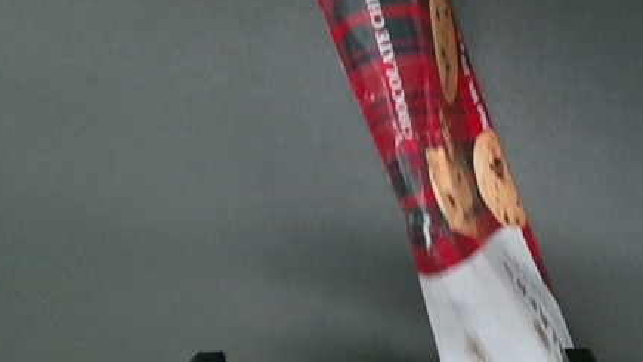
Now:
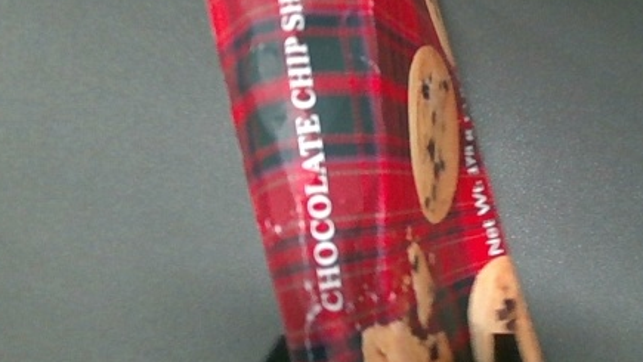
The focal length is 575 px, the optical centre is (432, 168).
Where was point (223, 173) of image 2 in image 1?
[285, 85]
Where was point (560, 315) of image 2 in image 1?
[526, 172]
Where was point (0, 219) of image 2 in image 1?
[134, 125]
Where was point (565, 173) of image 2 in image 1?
[528, 72]
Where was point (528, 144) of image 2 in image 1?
[501, 52]
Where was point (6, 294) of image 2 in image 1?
[146, 176]
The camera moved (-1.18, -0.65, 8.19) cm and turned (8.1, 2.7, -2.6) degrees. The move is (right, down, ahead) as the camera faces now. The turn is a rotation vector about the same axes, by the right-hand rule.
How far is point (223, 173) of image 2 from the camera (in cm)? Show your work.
Match in image 1: (285, 85)
Lens distortion: small
Corrected for the turn = (285, 85) rotated by (-8.1, -2.7, 2.6) degrees = (260, 159)
Parallax in x = 260 - 223 = 37 px
Pixels from centre = 260 - 432 = -172 px
Depth = (focal length × move right - pixels from centre × move ahead) / parallax = (575 × (-1.18) - (-172) × 8.19) / 37 = (-678.5 - (-1408.68)) / 37 = 730.18 / 37 = 19.7 cm
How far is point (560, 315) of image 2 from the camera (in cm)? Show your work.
Match in image 1: (526, 172)
Lens distortion: small
Corrected for the turn = (526, 172) rotated by (-8.1, -2.7, 2.6) degrees = (497, 257)
Parallax in x = 497 - 560 = -63 px
Pixels from centre = 497 - 432 = 65 px
Depth = (focal length × move right - pixels from centre × move ahead) / parallax = (575 × (-1.18) - 65 × 8.19) / (-63) = (-678.5 - 532.35) / (-63) = -1210.85 / (-63) = 19.2 cm
